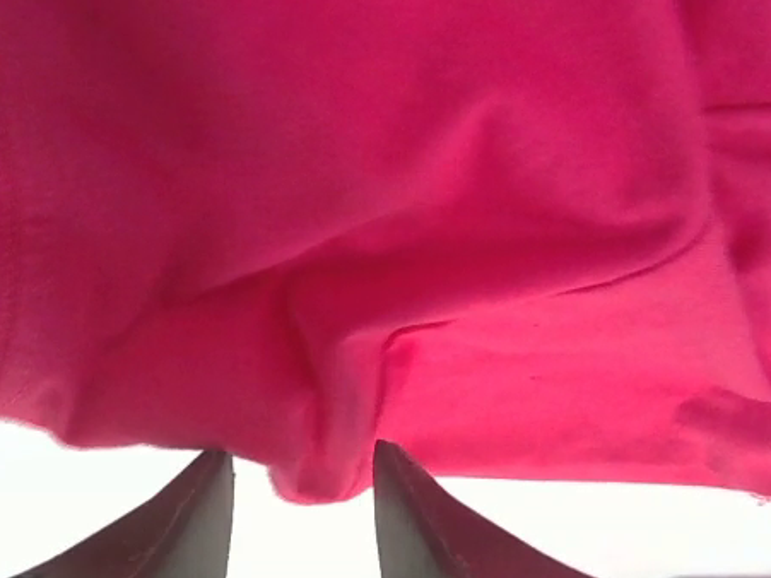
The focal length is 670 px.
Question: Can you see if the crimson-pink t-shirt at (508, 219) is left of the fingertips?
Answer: no

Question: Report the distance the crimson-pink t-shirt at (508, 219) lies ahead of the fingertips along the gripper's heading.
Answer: 0.026 m

